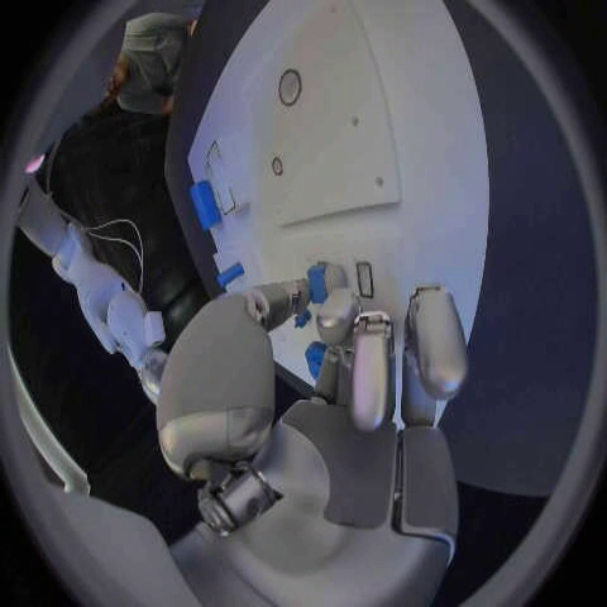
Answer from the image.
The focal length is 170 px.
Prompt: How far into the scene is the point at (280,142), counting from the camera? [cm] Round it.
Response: That's 11 centimetres.

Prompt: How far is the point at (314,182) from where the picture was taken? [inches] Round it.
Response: 4 inches, roughly.

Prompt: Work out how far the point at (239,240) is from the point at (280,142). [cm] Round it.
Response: About 14 centimetres apart.

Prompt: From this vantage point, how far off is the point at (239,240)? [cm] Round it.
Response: The depth is 23 centimetres.

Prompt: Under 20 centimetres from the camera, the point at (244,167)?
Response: yep

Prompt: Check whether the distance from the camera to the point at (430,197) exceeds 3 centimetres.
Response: yep

